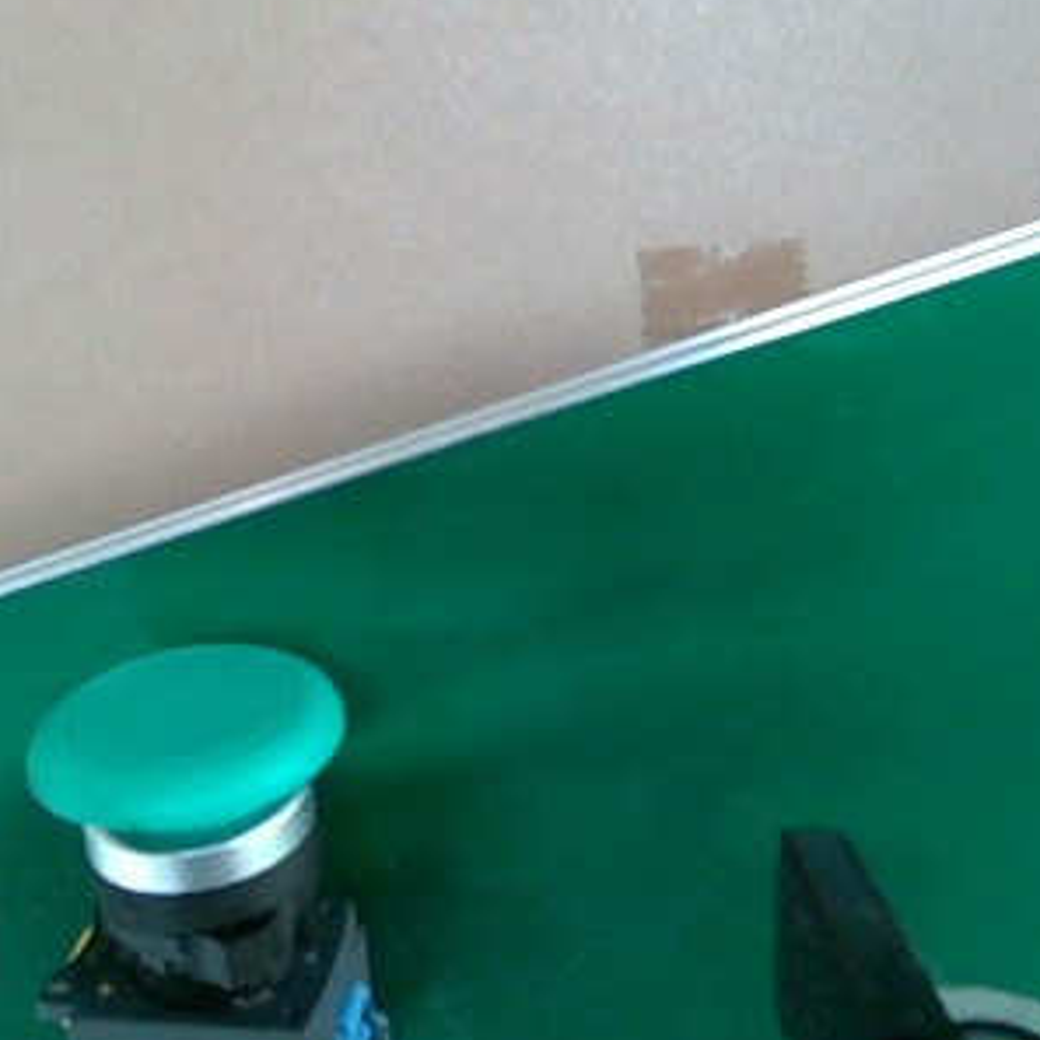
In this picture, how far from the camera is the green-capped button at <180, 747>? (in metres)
roughly 0.165 metres
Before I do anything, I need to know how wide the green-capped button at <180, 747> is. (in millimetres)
roughly 39 millimetres
